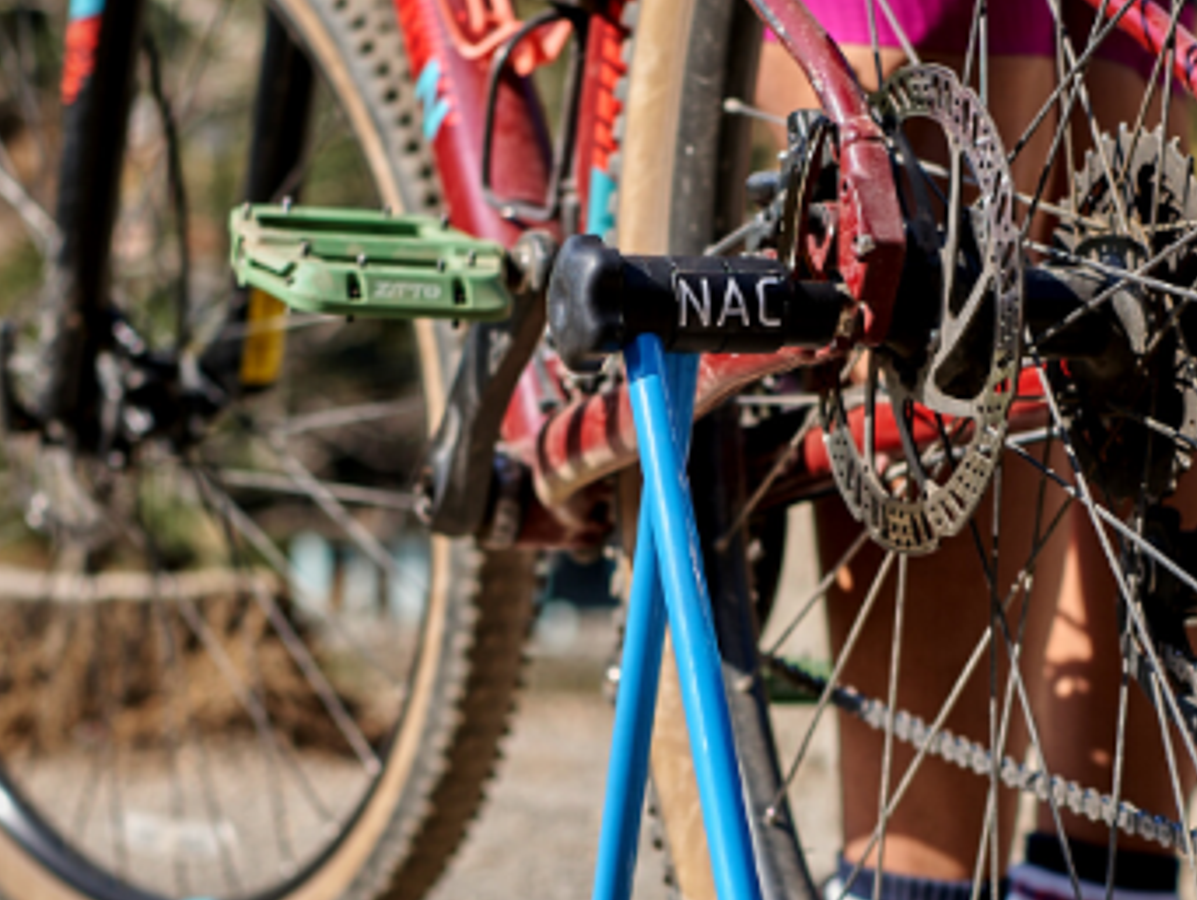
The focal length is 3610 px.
The black rubber grip on stand at <684, 302> has a depth from the camera of 4.3 ft.
Relative to the spot at <631, 106>, the front wheel at <232, 474> is further back by 1.2 ft.
The distance between the lens and the spot at <491, 159> is 5.3 ft.
In this image, the depth of the spot at <855, 432> is roughly 4.7 ft.
The straight-line distance between the front wheel at <232, 474> and the bicycle fork at <117, 29> is 0.8 ft.
The distance from the camera to the bicycle fork is 6.2 ft.
